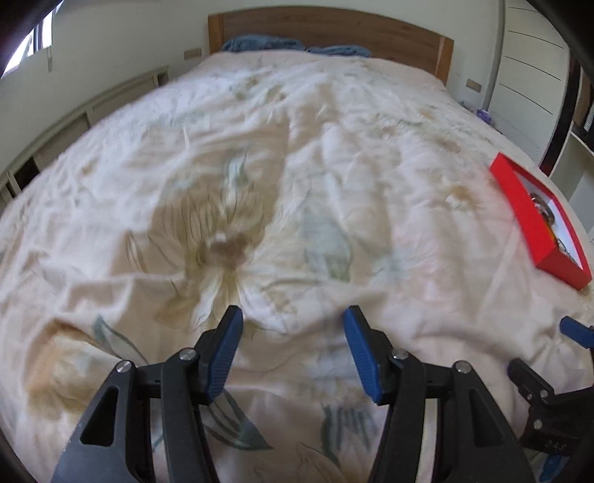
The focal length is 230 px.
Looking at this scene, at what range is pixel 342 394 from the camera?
0.324 ft

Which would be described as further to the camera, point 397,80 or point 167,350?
point 397,80

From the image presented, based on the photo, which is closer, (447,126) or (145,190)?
(145,190)

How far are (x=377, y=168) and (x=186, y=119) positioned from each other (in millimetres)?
293

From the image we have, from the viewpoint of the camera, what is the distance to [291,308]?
0.129m

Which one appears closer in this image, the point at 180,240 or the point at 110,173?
the point at 180,240

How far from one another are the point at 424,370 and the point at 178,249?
15.8 cm

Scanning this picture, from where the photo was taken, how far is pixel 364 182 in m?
0.213

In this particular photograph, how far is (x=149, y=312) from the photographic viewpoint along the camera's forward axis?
10.7cm

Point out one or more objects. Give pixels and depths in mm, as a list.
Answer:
- bedspread (260,156): 217 mm

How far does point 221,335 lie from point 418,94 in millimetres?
1016

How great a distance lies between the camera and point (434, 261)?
149 mm

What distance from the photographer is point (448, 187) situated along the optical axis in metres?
0.216

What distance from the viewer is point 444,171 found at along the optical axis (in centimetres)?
23.3

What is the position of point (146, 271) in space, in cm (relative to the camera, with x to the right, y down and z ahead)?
(-9.6, 1.4, 12.6)

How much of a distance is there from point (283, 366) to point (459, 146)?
1.412 ft

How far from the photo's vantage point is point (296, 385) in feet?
0.339

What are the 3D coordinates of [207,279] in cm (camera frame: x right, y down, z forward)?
(-5.8, 2.0, 14.4)
